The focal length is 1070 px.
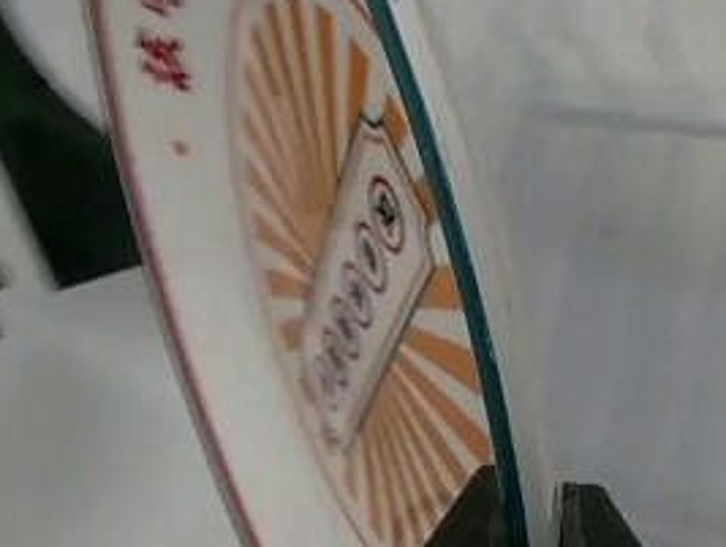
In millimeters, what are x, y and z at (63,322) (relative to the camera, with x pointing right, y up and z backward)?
(-172, -30, -666)

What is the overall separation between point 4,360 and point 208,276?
0.47 metres

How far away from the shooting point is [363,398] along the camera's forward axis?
20.7cm

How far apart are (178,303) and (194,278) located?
0.037ft

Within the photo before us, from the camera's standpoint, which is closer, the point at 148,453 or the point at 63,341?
the point at 148,453

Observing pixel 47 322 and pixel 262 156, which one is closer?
pixel 262 156

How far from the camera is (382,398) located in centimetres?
19.9

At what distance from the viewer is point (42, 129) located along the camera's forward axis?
0.36 metres

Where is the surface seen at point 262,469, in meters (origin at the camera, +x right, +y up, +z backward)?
(-0.024, -0.048, -0.270)

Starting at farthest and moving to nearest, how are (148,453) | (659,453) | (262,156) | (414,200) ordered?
1. (148,453)
2. (659,453)
3. (262,156)
4. (414,200)

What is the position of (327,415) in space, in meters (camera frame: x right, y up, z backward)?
(-0.007, -0.030, -0.233)

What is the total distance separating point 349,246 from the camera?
0.638 ft

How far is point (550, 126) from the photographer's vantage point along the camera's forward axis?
1.523 feet

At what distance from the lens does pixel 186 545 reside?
1.891 ft

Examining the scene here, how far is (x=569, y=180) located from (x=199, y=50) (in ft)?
0.82

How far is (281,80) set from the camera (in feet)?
0.67

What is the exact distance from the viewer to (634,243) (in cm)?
43.0

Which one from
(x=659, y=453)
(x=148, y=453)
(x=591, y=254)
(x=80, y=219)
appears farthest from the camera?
(x=148, y=453)

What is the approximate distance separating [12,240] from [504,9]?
36.9 centimetres

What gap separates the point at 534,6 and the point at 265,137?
0.944 ft

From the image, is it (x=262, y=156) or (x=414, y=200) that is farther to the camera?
(x=262, y=156)

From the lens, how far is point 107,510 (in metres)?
0.62
